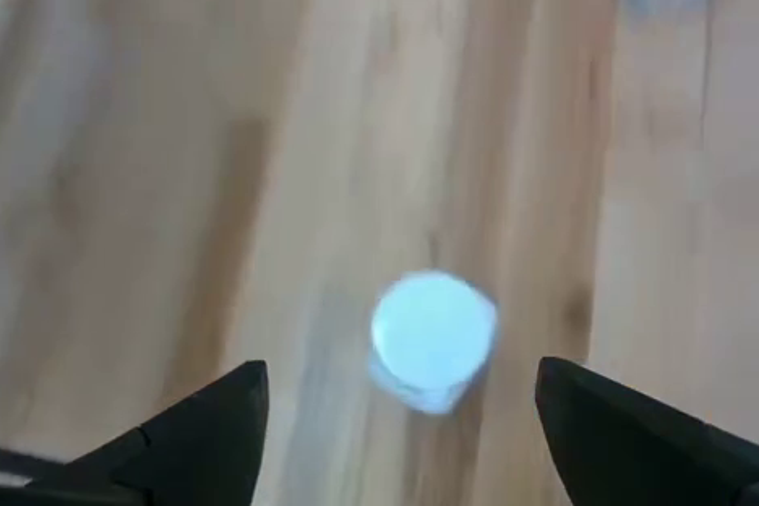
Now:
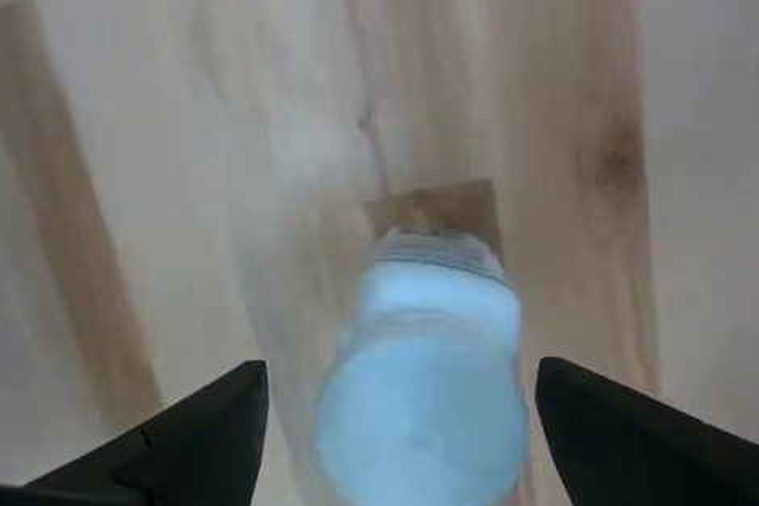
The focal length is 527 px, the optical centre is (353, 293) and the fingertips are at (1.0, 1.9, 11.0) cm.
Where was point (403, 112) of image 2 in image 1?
[458, 240]
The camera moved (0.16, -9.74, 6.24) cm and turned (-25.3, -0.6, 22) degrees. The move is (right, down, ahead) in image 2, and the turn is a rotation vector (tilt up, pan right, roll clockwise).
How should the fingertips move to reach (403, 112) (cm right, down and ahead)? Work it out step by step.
In image 1: (458, 240)
Lens distortion: small
With the camera's turn undone = (458, 240) rotated by (25.3, 0.6, -22) degrees = (400, -65)
Parallax in y = -65 - 112 = -177 px
Pixels from centre = -65 - 293 = -358 px
Depth = (focal length × move down - pixels from centre × move ahead) / parallax = (527 × (-9.74) - (-358) × 6.24) / (-177) = (-5132.98 - (-2233.92)) / (-177) = -2899.06 / (-177) = 16.4 cm
Right of the camera = (x - centre x) × depth / focal length = (403 - 353) × 16.4 / 527 = 1.6 cm
Down from the camera = (y - centre y) × depth / focal length = (112 - 293) × 16.4 / 527 = -5.6 cm
From the fingertips = (right, down, depth) - fingertips = (1.6, -5.6, 16.4) - (1.0, 1.9, 11.0) = (0.6, -7.5, 5.4) cm
Would closing now pinch that exact spot? no
